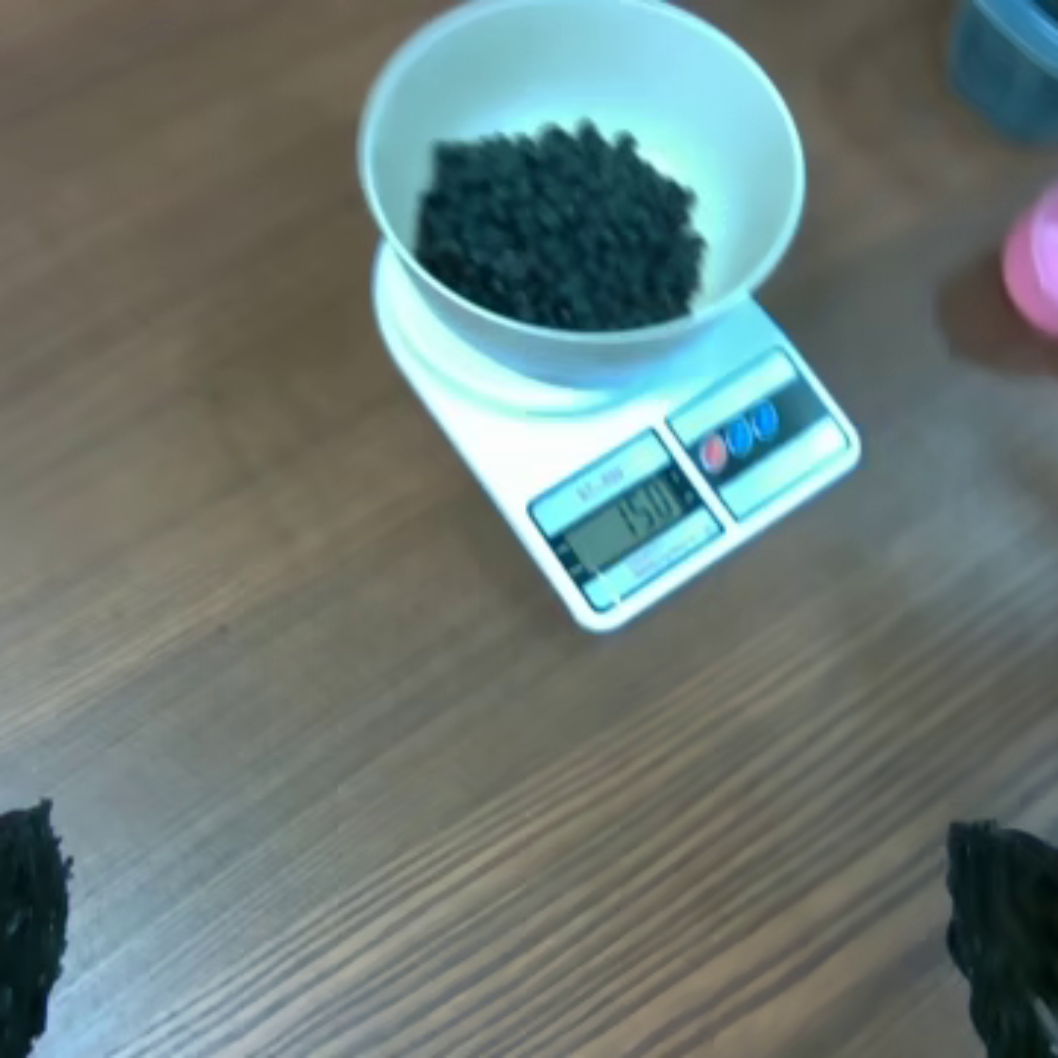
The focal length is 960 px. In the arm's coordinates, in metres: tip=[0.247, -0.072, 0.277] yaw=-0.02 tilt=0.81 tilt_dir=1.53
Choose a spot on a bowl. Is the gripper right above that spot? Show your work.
Bowl: at (762, 207)
Spot straight below the gripper: (509, 878)
Offset right in the picture: about 0.097 m
Offset up in the picture: about 0.253 m
Picture right, in the arm's axes = (cos(yaw), sin(yaw)) = (cos(-0.02), sin(-0.02)) = (1.000, -0.020)
Picture up, in the arm's axes = (-sin(yaw), cos(yaw)) = (0.020, 1.000)
Move = offset right * picture right + offset up * picture up = 0.097 * (1.000, -0.020) + 0.253 * (0.020, 1.000) = (0.102, 0.251) m
Goal = tip + move = (0.247, -0.072) + (0.102, 0.251) = (0.349, 0.179) m
Length of the move = sqrt(0.102^2 + 0.251^2) = 0.271 m
Lined up (within 0.02 m)? 0.271 >= 0.02, so no
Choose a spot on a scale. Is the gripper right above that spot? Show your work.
Scale: at (689, 486)
Spot straight below the gripper: (509, 878)
Offset right in the picture: about 0.074 m
Offset up in the picture: about 0.157 m
Picture right, in the arm's axes = (cos(yaw), sin(yaw)) = (cos(-0.02), sin(-0.02)) = (1.000, -0.020)
Picture up, in the arm's axes = (-sin(yaw), cos(yaw)) = (0.020, 1.000)
Move = offset right * picture right + offset up * picture up = 0.074 * (1.000, -0.020) + 0.157 * (0.020, 1.000) = (0.077, 0.156) m
Goal = tip + move = (0.247, -0.072) + (0.077, 0.156) = (0.324, 0.084) m
Length of the move = sqrt(0.077^2 + 0.156^2) = 0.174 m
Lined up (within 0.02 m)? 0.174 >= 0.02, so no
